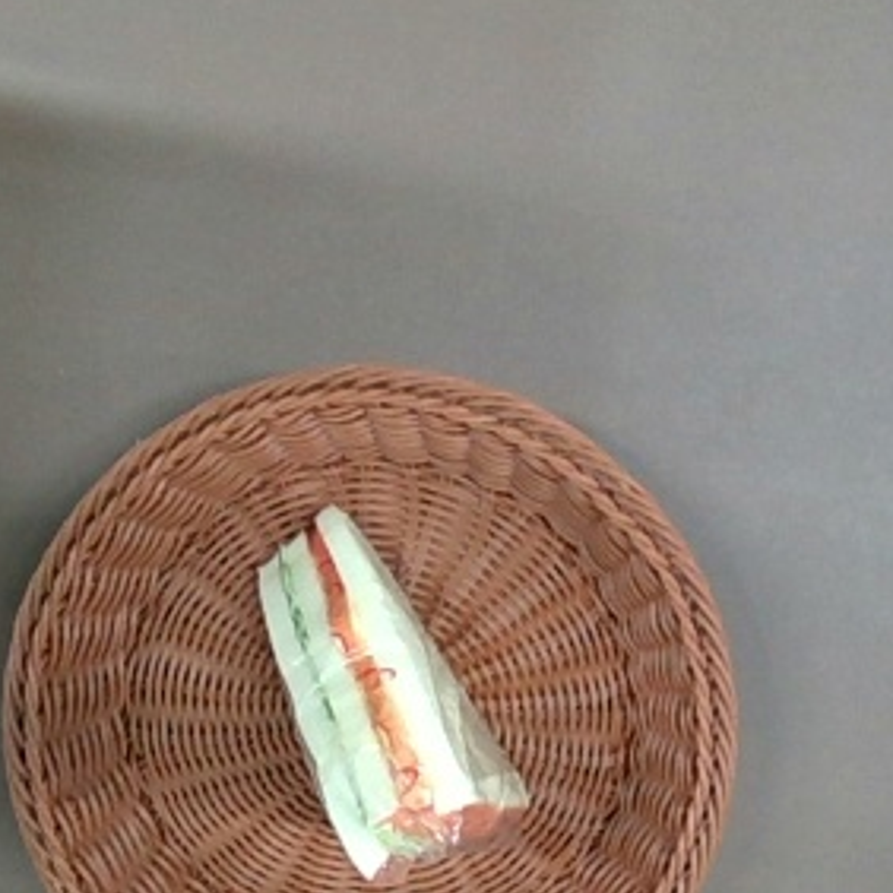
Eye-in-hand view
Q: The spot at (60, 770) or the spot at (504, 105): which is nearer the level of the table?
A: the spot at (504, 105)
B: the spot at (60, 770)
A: A
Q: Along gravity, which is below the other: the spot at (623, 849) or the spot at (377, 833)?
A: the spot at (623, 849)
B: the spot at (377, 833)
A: A
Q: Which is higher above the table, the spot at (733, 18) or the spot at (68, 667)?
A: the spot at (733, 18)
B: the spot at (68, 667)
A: B
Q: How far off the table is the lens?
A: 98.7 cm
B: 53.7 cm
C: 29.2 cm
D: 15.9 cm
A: B
